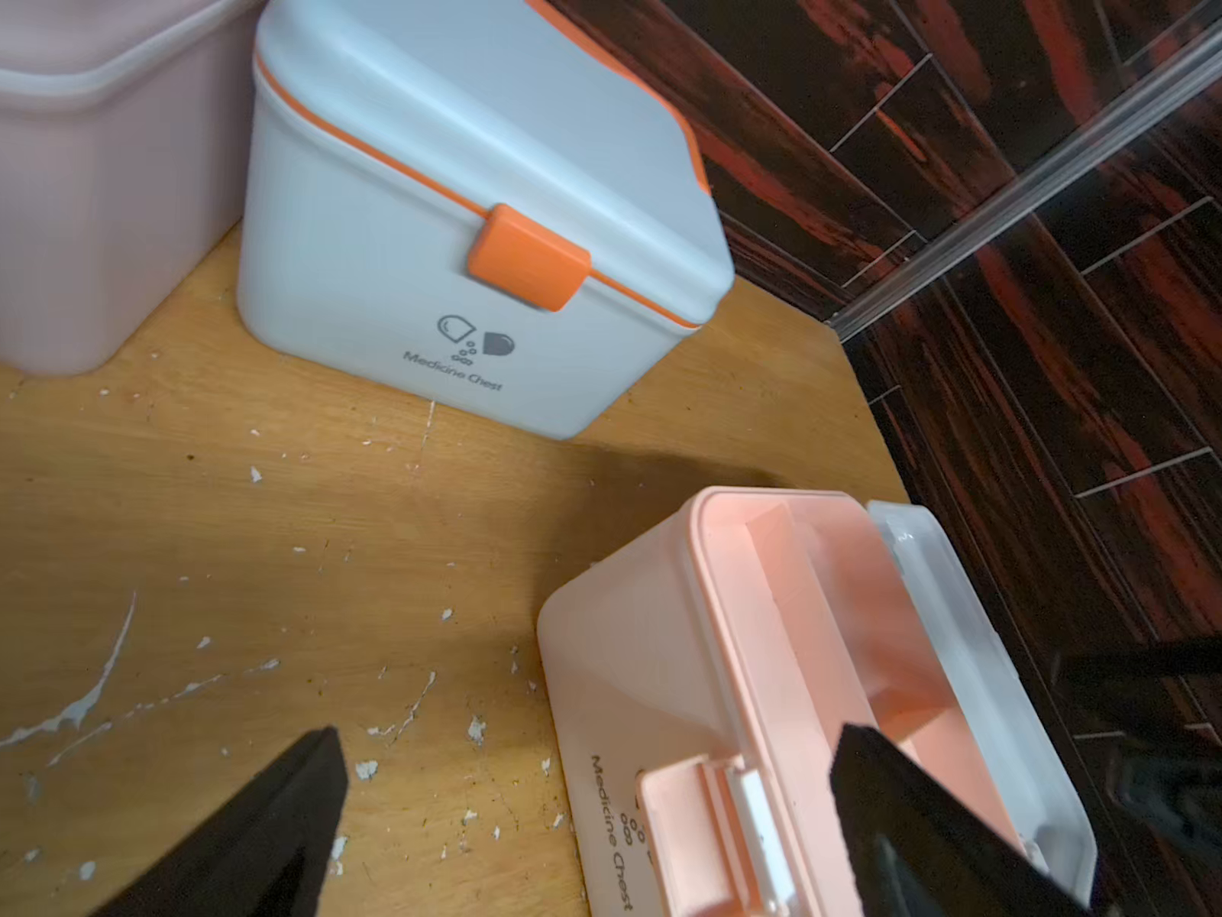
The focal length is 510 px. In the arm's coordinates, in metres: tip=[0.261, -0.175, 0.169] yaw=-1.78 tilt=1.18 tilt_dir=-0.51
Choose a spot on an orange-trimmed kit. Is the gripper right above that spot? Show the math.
Orange-trimmed kit: at (463, 238)
Going straight down, the gripper lands at: (340, 808)
Gap right in the image ≈ -0.029 m, after correcting for the viewing angle (in raw pixels, the point is right of the landing spot)
Gap up in the image ≈ 0.180 m
Image right, in the arm's axes = (cos(yaw), sin(yaw)) = (cos(-1.78), sin(-1.78)) = (-0.208, -0.978)
Image up, in the arm's axes = (-sin(yaw), cos(yaw)) = (0.978, -0.208)
Move = gap right × image right + gap up × image up = -0.029 × (-0.208, -0.978) + 0.180 × (0.978, -0.208) = (0.182, -0.009) m
Goal = tip + move = (0.261, -0.175) + (0.182, -0.009) = (0.443, -0.184) m
Distance to move = √(0.182² + (-0.009)²) = 0.182 m
Lined up (within 0.02 m)? 0.182 ≥ 0.02, so no
